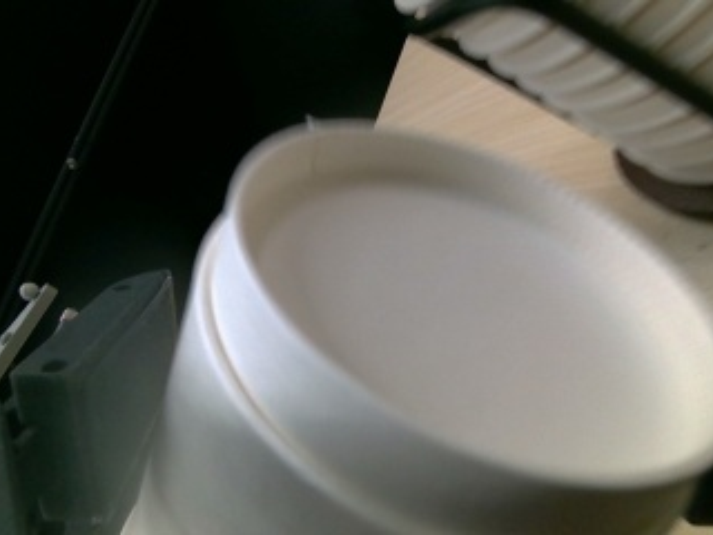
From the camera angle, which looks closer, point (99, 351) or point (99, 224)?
point (99, 351)

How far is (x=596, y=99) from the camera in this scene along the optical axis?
5.96 inches

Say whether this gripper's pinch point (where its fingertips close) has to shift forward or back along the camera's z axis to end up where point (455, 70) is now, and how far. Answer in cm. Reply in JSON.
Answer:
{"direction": "forward", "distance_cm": 31.7}

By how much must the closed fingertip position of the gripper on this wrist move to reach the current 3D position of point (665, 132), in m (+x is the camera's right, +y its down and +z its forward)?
(0.095, -0.048, 0.044)

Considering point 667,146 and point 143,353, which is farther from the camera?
point 667,146

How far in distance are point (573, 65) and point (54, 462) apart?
0.15 m

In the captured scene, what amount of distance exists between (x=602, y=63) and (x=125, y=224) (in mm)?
1141

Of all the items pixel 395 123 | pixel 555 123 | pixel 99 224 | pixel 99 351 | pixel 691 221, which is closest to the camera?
pixel 99 351

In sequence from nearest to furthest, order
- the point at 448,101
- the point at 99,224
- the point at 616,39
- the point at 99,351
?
the point at 99,351 → the point at 616,39 → the point at 448,101 → the point at 99,224

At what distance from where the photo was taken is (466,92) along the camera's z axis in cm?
39.4

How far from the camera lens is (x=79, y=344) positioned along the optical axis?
2.61 inches

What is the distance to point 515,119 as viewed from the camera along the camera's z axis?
319 millimetres

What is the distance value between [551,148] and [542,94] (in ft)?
0.41

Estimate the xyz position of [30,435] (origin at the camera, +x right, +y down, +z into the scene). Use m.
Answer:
(-0.043, 0.022, 0.061)

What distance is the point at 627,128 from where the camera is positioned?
0.16 metres

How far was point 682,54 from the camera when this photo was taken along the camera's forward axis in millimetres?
131

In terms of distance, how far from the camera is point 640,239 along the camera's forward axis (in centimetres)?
20.7

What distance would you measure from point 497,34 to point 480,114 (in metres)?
0.23

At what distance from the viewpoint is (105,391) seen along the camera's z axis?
65 millimetres

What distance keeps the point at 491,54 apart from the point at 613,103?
0.04m

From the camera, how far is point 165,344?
84mm

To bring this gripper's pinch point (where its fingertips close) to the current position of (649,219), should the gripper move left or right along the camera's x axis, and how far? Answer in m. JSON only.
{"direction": "right", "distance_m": 0.119}

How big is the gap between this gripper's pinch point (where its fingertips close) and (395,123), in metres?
0.42

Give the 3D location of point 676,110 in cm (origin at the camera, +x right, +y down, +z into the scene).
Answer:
(9.2, -4.5, 14.5)

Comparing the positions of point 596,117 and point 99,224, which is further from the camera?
point 99,224

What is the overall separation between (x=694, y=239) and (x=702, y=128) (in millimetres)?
54

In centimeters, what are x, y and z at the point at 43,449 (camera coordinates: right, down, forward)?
(-4.2, 2.4, 6.2)
